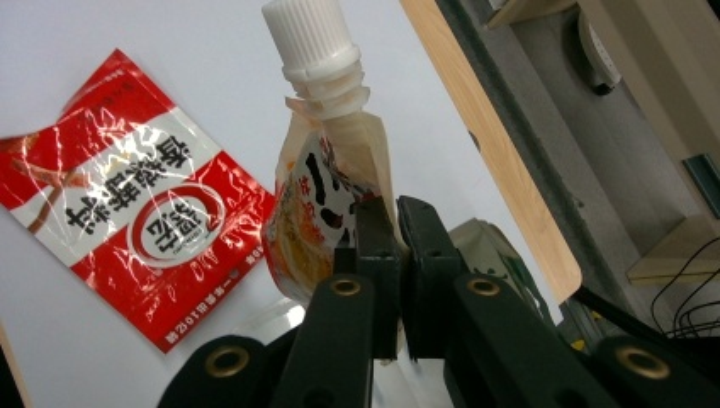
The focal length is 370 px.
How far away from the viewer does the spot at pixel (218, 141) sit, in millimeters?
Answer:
359 mm
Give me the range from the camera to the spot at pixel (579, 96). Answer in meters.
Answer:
1.620 m
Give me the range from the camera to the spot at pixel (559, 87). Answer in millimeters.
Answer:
1585 mm
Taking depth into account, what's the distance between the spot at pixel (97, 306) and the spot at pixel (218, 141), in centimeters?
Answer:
17.2 cm
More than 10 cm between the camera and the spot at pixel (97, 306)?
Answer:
yes
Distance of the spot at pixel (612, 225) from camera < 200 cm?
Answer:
yes
